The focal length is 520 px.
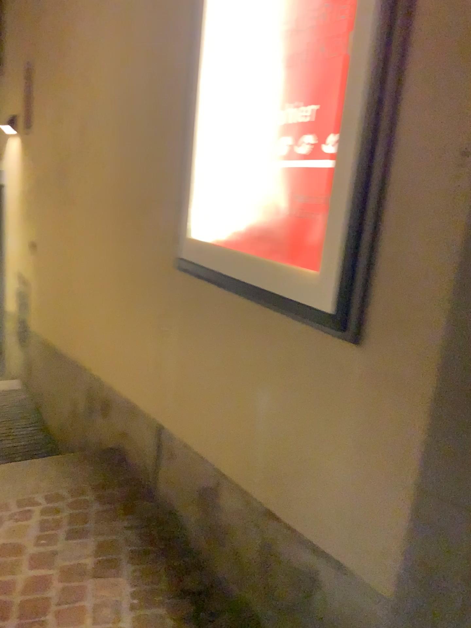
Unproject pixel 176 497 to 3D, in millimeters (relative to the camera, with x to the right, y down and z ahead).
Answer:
(-228, 752, 2049)

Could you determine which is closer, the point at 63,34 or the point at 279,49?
the point at 279,49

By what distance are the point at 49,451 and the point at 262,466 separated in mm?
3020

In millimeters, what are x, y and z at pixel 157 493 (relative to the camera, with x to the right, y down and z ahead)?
(-339, 812, 2271)

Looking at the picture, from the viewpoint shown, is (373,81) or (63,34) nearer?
(373,81)

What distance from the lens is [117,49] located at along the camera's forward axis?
2.56m

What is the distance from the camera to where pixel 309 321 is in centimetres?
128

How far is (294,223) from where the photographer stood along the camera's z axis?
58.8 inches

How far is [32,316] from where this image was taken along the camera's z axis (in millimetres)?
4645

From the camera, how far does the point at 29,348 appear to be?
15.4ft

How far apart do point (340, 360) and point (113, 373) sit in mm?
1776

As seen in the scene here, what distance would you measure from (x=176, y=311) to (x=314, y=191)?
2.72ft

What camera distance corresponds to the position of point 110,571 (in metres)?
1.80

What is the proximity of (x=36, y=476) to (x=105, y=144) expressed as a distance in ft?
5.66

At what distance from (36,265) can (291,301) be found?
365 cm

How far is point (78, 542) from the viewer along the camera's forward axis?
1957mm

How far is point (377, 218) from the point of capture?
1.10 meters

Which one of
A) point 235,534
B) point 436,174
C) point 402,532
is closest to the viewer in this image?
point 436,174

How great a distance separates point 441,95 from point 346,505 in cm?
89

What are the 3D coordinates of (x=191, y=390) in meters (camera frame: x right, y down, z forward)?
(-0.16, 0.30, 1.91)

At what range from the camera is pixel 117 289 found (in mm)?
2666

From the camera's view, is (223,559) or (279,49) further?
(223,559)

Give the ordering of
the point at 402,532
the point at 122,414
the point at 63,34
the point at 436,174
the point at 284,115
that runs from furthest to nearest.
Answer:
the point at 63,34
the point at 122,414
the point at 284,115
the point at 402,532
the point at 436,174
